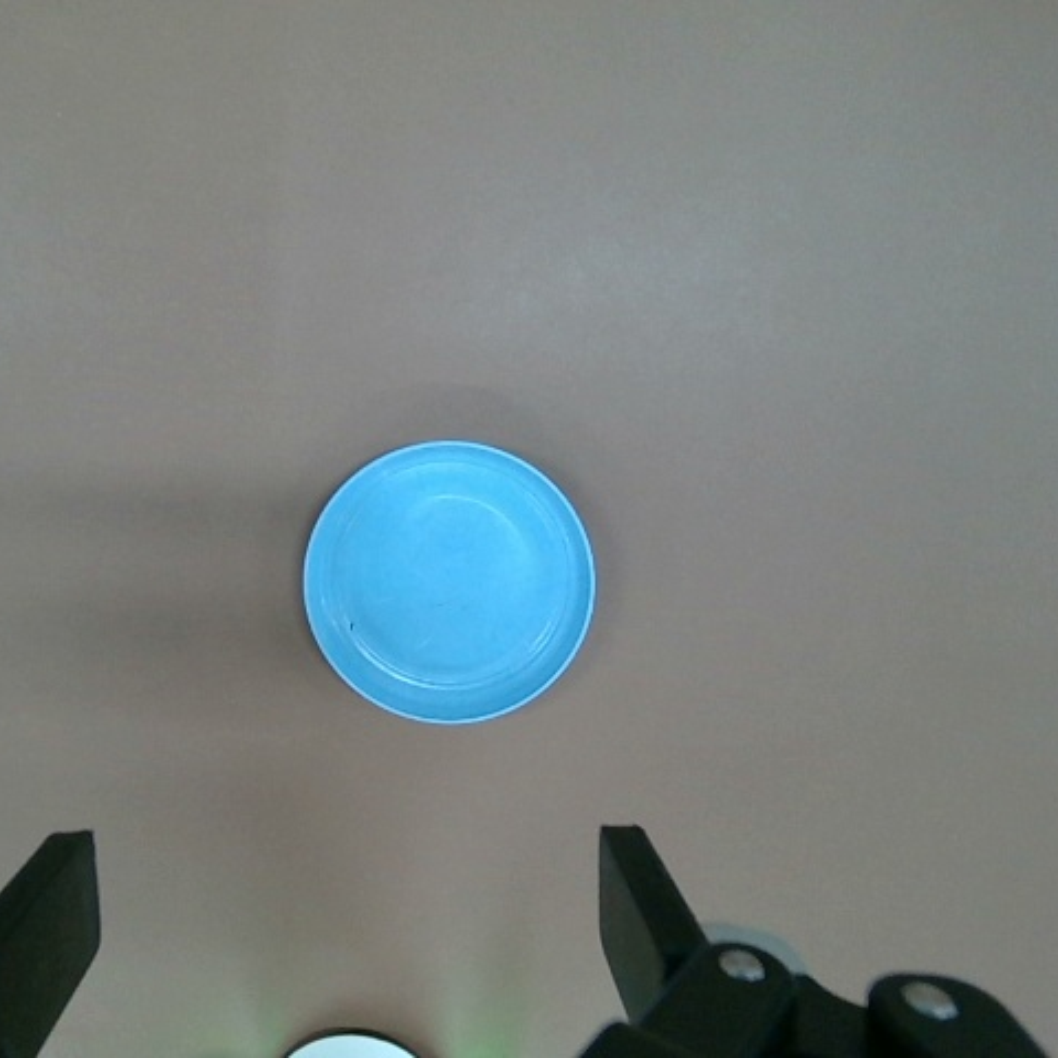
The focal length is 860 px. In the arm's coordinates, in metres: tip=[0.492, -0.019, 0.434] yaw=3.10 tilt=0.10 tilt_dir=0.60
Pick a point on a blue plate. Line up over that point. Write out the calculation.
Blue plate: at (450, 563)
Spot straight below the gripper: (430, 510)
Error right in the image ≈ 0.015 m
Error up in the image ≈ -0.037 m
Image right, in the arm's axes = (cos(yaw), sin(yaw)) = (cos(3.10), sin(3.10)) = (-0.999, 0.042)
Image up, in the arm's axes = (-sin(yaw), cos(yaw)) = (-0.042, -0.999)
Move = error right · image right + error up · image up = 0.015 · (-0.999, 0.042) + (-0.037) · (-0.042, -0.999) = (-0.013, 0.038) m
Target = tip + move = (0.492, -0.019) + (-0.013, 0.038) = (0.479, 0.019) m
Length of the move = √((-0.013)² + 0.038²) = 0.040 m
Lined up before the move (within 0.02 m)? 0.040 ≥ 0.02, so no
